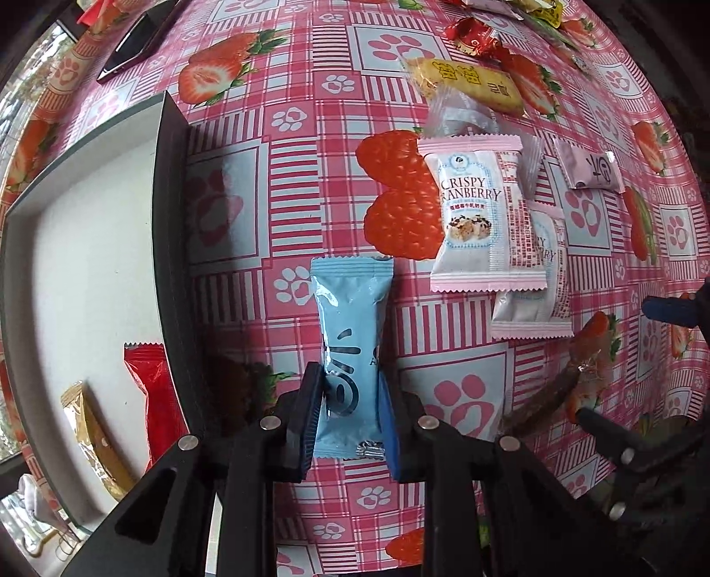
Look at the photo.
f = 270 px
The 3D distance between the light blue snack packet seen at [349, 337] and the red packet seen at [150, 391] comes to 9.6 centimeters.
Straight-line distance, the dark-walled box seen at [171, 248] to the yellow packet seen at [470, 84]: 19.0 centimeters.
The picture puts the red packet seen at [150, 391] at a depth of 9.6 centimeters.
